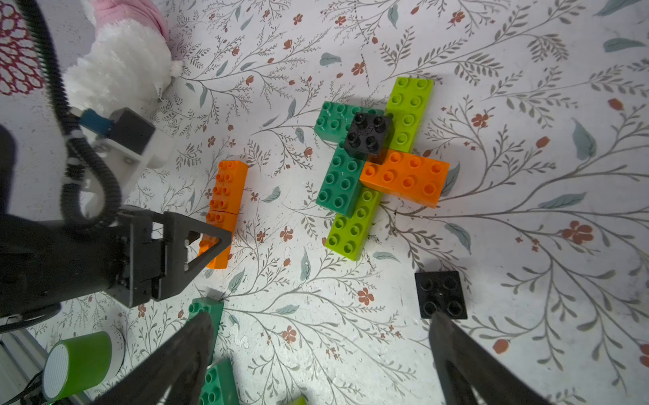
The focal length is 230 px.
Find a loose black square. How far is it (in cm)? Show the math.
Position in the image: (440, 294)
Edges: (418, 299), (462, 292)
Span in pixels = √((462 − 418)² + (299 − 292)²) = 45 px
Real span ≈ 3.2 cm
Depth = focal length × real span ÷ span in pixels = 230 × 3.2 ÷ 45 = 16.4 cm
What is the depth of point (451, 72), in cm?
22.8
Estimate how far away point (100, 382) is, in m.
0.30
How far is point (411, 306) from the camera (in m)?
0.20
